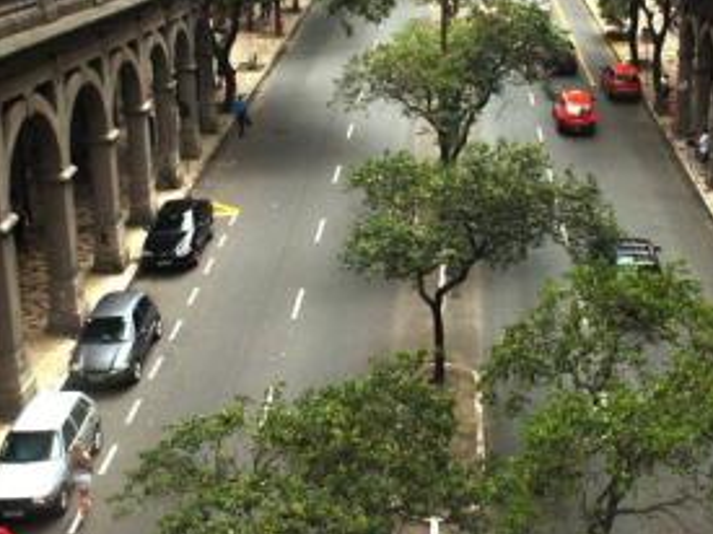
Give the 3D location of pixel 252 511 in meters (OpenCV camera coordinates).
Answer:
(-1.32, 3.15, 16.66)

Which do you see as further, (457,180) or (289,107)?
(289,107)

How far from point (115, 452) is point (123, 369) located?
3.20 m

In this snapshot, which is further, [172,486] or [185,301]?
[185,301]

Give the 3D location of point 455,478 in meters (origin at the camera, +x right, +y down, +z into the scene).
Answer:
(1.28, 2.71, 16.32)

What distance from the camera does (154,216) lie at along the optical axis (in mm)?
45666

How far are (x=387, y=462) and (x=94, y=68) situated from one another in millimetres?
24955

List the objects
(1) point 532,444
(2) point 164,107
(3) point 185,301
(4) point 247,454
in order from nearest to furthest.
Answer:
(1) point 532,444 < (4) point 247,454 < (3) point 185,301 < (2) point 164,107

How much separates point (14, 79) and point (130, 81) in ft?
41.4

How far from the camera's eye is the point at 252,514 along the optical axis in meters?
16.6

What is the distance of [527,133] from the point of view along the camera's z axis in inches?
2243

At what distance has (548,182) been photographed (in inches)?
1134

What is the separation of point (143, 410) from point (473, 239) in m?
9.29

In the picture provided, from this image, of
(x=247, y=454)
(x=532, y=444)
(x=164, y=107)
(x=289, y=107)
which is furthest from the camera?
(x=289, y=107)

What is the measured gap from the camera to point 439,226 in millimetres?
28606

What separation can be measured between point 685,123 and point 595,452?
137 ft

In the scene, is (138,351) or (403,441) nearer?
(403,441)

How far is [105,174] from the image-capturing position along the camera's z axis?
3979 cm

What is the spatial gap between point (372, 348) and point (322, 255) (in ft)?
27.5

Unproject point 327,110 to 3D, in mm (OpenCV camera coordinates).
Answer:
(-1383, -7696, 61471)

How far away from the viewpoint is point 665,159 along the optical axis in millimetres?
52758

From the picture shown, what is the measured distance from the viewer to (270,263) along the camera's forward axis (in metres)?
41.4

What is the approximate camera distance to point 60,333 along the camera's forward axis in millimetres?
36557
